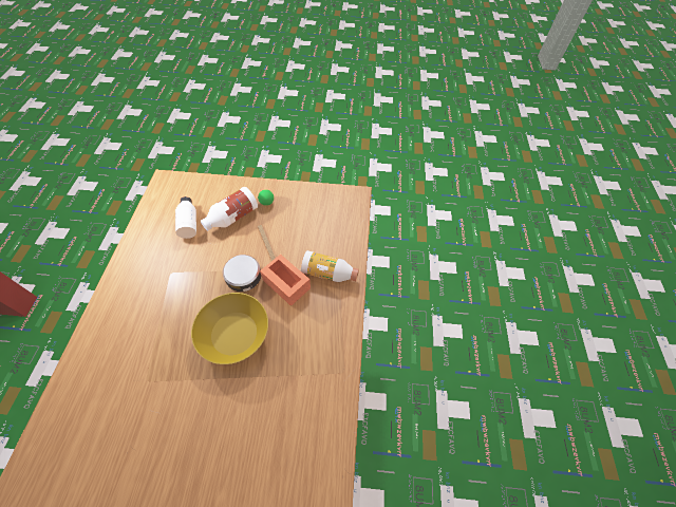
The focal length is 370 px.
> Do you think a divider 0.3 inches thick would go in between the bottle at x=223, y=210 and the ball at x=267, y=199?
Yes.
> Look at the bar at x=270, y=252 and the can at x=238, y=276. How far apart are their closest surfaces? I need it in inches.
1.3
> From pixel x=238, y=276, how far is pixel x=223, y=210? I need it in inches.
7.2
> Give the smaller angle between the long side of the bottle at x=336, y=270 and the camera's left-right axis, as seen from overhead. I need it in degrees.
16
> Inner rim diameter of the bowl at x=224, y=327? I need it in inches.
6.0
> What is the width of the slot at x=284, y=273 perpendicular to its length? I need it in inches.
1.2
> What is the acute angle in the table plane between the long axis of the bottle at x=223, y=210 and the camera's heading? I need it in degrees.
45
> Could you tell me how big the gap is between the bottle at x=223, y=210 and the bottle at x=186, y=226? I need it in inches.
0.6
